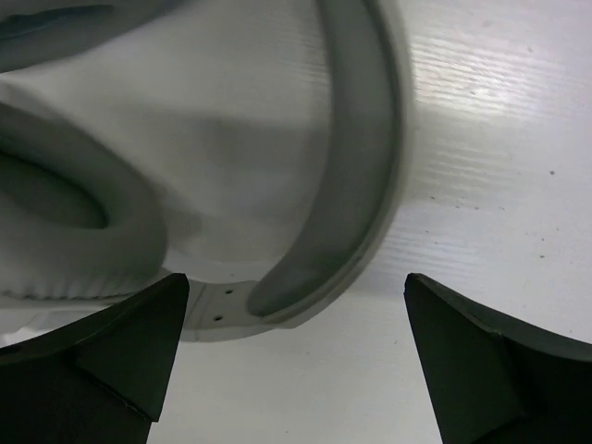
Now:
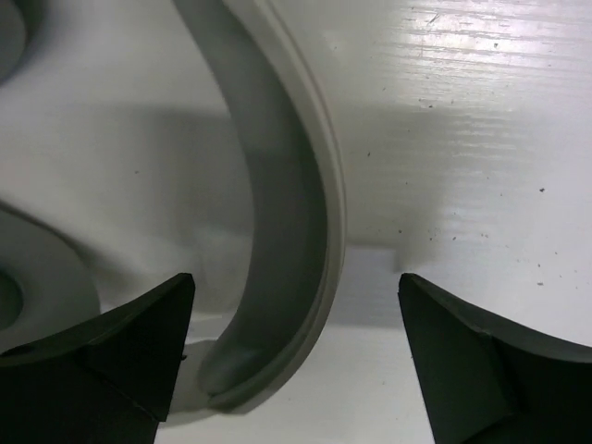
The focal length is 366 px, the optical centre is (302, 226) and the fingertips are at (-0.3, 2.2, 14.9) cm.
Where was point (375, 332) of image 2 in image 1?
[385, 301]
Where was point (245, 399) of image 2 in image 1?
[296, 313]
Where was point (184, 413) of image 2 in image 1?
[238, 327]
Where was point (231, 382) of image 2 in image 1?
[284, 304]
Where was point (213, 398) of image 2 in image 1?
[263, 317]
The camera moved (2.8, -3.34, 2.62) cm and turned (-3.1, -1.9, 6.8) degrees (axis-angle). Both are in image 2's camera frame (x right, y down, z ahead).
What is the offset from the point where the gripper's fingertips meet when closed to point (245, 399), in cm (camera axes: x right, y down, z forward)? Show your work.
Match in image 1: (296, 313)
Lens distortion: small
With the camera's turn undone = (296, 313) rotated by (3.1, 1.9, -6.8) degrees = (317, 292)
Parallax in y = 292 - 399 = -107 px
Pixels from centre = 292 - 226 = 66 px
Depth = (focal length · move down - pixels from centre · move ahead) / parallax = (366 · (-3.34) - 66 · 2.62) / (-107) = (-1222.44 - 172.92) / (-107) = -1395.36 / (-107) = 13.0 cm
Right of the camera = (x - centre x) · depth / focal length = (245 - 302) · 13.0 / 366 = -2.0 cm
Down from the camera = (y - centre y) · depth / focal length = (399 - 226) · 13.0 / 366 = 6.1 cm
From the fingertips = (right, down, depth) - fingertips = (-2.0, 6.1, 13.0) - (-0.3, 2.2, 14.9) = (-1.7, 3.9, -1.9) cm
Is that point where the fingertips would close? maybe
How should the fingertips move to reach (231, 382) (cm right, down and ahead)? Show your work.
Match in image 1: (284, 304)
Lens distortion: small
With the camera's turn undone = (284, 304) rotated by (3.1, 1.9, -6.8) degrees = (304, 284)
Parallax in y = 284 - 382 = -98 px
Pixels from centre = 284 - 226 = 58 px
Depth = (focal length · move down - pixels from centre · move ahead) / parallax = (366 · (-3.34) - 58 · 2.62) / (-98) = (-1222.44 - 151.96) / (-98) = -1374.4 / (-98) = 14.0 cm
Right of the camera = (x - centre x) · depth / focal length = (231 - 302) · 14.0 / 366 = -2.7 cm
Down from the camera = (y - centre y) · depth / focal length = (382 - 226) · 14.0 / 366 = 6.0 cm
From the fingertips = (right, down, depth) - fingertips = (-2.7, 6.0, 14.0) - (-0.3, 2.2, 14.9) = (-2.4, 3.8, -0.9) cm
Is that point where the fingertips would close? no
